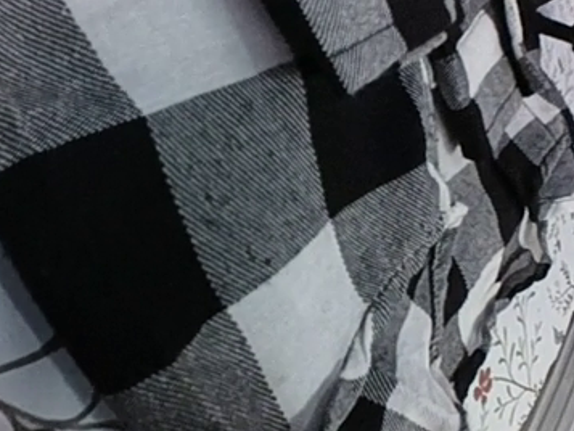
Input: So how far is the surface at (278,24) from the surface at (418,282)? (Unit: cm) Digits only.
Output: 8.5
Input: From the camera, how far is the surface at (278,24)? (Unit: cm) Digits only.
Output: 10.4
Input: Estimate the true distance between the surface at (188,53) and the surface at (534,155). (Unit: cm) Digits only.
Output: 17.5
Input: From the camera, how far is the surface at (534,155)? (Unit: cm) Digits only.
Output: 22.0
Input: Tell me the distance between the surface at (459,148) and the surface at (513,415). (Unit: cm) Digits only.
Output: 14.9
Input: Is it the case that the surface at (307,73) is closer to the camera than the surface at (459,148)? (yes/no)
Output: yes
